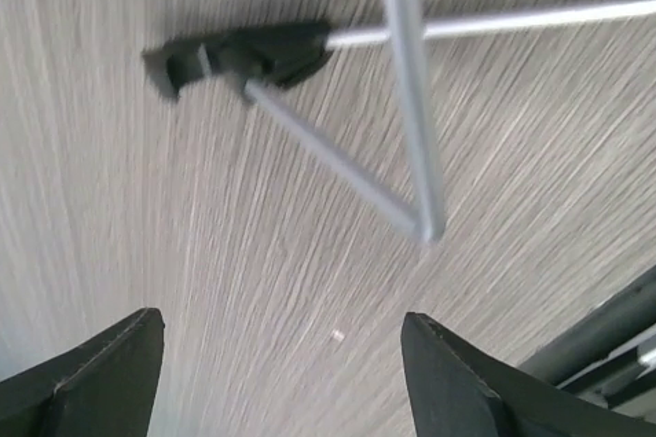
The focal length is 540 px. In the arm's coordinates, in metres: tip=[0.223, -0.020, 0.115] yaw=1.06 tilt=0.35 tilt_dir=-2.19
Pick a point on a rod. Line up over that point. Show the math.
Rod: at (620, 10)
Spot straight below the gripper: (376, 110)
Gap right in the picture ≈ 0.071 m
Gap up in the picture ≈ 0.051 m
Picture right, in the arm's axes = (cos(yaw), sin(yaw)) = (cos(1.06), sin(1.06)) = (0.489, 0.872)
Picture up, in the arm's axes = (-sin(yaw), cos(yaw)) = (-0.872, 0.489)
Move = gap right · picture right + gap up · picture up = 0.071 · (0.489, 0.872) + 0.051 · (-0.872, 0.489) = (-0.010, 0.087) m
Target = tip + move = (0.223, -0.020) + (-0.010, 0.087) = (0.213, 0.067) m
Distance to move = √((-0.010)² + 0.087²) = 0.088 m
Already lined up (within 0.02 m)? 0.088 ≥ 0.02, so no
